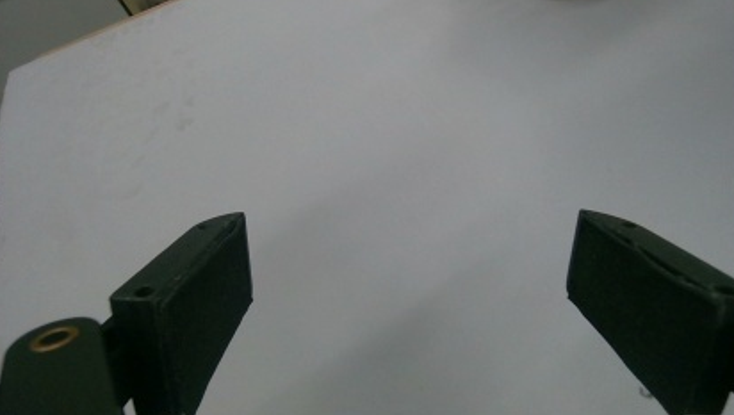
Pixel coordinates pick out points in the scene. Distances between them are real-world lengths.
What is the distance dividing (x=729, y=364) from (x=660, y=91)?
0.18 meters

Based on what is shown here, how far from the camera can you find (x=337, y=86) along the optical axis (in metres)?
0.24

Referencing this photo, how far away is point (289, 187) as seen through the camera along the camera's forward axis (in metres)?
0.20

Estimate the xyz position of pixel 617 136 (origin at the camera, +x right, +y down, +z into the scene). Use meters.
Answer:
(0.121, -0.034, 0.184)

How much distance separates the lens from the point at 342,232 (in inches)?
7.12

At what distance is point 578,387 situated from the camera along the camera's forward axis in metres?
0.13

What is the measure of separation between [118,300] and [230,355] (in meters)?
0.10

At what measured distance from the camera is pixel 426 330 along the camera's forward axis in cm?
14.8

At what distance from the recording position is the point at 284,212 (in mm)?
193

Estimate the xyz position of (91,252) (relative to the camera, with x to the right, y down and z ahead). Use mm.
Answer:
(-143, 23, 201)

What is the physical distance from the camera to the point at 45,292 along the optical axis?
0.19m

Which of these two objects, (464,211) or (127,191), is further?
(127,191)

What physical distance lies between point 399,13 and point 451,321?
226 millimetres

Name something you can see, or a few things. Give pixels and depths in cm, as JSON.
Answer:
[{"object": "bare pale tabletop", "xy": [392, 155], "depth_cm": 20.2}]

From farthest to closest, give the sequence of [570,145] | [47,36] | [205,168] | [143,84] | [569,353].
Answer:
[47,36] > [143,84] > [205,168] > [570,145] > [569,353]

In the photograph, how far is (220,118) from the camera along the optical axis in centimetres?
24.6

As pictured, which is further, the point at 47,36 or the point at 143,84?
the point at 47,36

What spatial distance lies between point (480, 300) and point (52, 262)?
0.21 meters
